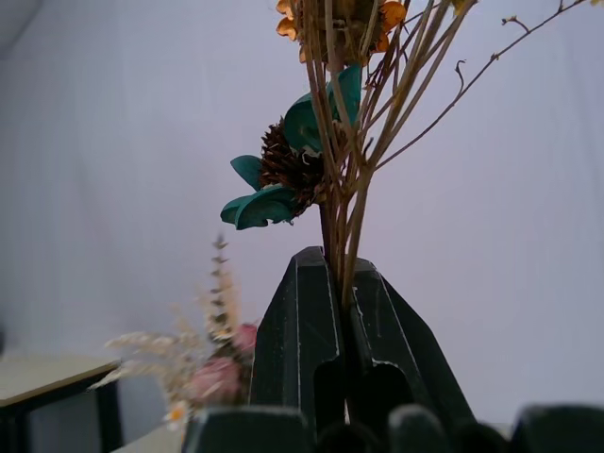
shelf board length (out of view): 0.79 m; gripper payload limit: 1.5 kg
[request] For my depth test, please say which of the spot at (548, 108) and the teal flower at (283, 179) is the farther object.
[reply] The spot at (548, 108).
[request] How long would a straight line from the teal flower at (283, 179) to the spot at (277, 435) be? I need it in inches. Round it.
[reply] 2 inches.
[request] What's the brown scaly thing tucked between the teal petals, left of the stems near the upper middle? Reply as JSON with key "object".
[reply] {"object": "pine cone"}
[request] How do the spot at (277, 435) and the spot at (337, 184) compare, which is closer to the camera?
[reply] The spot at (277, 435).
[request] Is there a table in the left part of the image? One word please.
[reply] Yes
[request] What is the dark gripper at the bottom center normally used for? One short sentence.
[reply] It's used to grasp and hold objects.
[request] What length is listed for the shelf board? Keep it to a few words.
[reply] 0.79 m
